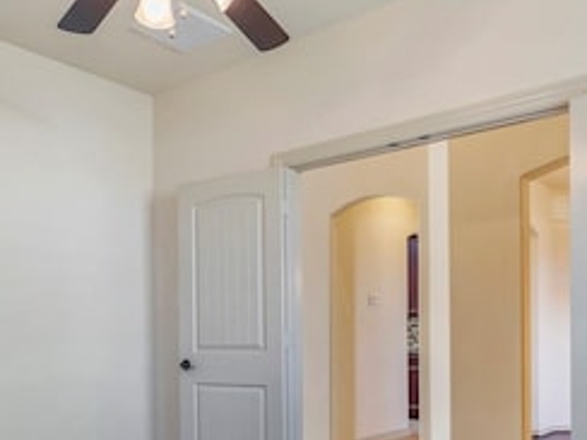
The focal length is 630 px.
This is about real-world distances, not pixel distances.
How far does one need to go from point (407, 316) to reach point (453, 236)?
2895mm

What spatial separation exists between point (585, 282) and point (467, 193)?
2.31 meters

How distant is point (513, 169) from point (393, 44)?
1.62 m

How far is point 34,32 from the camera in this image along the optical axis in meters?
3.77

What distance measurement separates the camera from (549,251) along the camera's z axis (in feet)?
25.7

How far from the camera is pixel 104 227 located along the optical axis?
420 centimetres

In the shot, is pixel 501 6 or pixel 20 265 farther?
pixel 20 265

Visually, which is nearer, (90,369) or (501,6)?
(501,6)

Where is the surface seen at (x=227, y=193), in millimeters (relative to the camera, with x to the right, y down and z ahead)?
(-396, -128, 3904)

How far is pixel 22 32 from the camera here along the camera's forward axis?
3764 mm

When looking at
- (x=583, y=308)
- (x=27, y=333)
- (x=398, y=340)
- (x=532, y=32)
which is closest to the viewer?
(x=583, y=308)

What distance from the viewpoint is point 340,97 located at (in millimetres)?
3608

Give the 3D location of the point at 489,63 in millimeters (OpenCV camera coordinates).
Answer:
(903, -683, 3028)

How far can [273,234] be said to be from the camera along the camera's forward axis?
3.68 metres

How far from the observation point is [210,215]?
397 centimetres

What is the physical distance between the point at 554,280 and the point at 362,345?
2.96 m

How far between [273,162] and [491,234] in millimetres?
1770

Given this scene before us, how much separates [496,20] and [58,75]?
260 cm

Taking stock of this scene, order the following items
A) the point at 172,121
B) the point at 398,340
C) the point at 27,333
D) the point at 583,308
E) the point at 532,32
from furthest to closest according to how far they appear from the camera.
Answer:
1. the point at 398,340
2. the point at 172,121
3. the point at 27,333
4. the point at 532,32
5. the point at 583,308

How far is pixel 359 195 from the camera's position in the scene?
239 inches

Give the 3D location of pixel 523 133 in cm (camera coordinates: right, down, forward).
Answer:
(161, -56, 451)

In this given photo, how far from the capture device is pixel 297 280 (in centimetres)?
367

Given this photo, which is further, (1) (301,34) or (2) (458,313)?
(2) (458,313)
